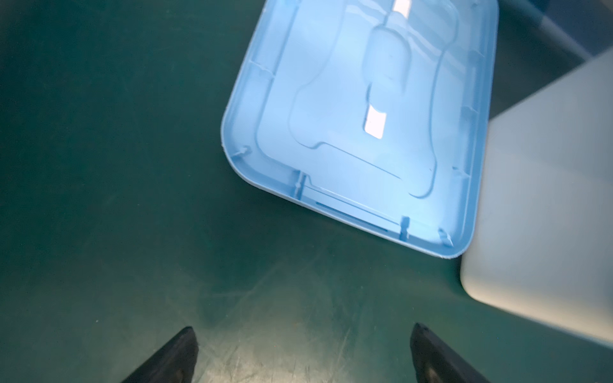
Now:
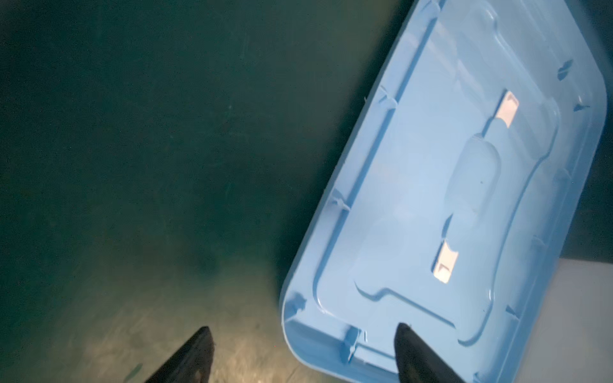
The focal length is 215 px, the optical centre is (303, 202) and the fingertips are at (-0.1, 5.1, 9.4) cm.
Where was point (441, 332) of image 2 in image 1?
[389, 183]
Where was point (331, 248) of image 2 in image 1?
[264, 107]
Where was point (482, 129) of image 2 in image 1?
[382, 21]
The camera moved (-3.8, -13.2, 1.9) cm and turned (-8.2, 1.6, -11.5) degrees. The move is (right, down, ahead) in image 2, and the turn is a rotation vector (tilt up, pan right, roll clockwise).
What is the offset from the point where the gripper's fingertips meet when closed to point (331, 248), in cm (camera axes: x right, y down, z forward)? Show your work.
Match in image 1: (264, 107)
Lens distortion: small
Corrected for the turn = (264, 107) rotated by (8.2, -1.6, 11.5) degrees = (279, 60)
Parallax in y = 60 - 248 = -188 px
Pixels from centre = 60 - 202 = -142 px
Depth = (focal length * move down - pixels from centre * move ahead) / parallax = (215 * (-13.2) - (-142) * 1.9) / (-188) = (-2838 - (-269.8)) / (-188) = -2568.2 / (-188) = 13.7 cm
Right of the camera: about 1.8 cm
Down from the camera: about 2.7 cm
Offset = (right, down, depth) - fingertips = (1.8, 2.7, 13.7) - (-0.1, 5.1, 9.4) = (1.9, -2.4, 4.3) cm
Between the fingers? no
